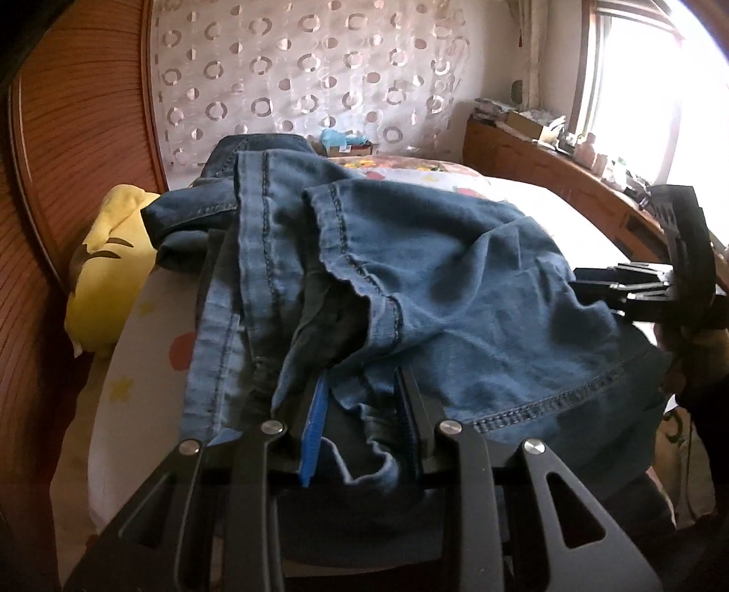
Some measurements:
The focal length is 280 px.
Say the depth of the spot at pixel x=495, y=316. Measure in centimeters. 16.2 centimeters.
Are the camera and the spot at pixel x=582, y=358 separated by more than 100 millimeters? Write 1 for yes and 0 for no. 1
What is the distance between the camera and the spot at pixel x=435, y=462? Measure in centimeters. 6.5 centimeters.
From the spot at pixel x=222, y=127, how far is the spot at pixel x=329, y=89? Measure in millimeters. 779 millimeters.
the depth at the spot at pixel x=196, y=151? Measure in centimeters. 152.8 centimeters.
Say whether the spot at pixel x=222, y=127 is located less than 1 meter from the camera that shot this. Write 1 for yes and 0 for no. 0
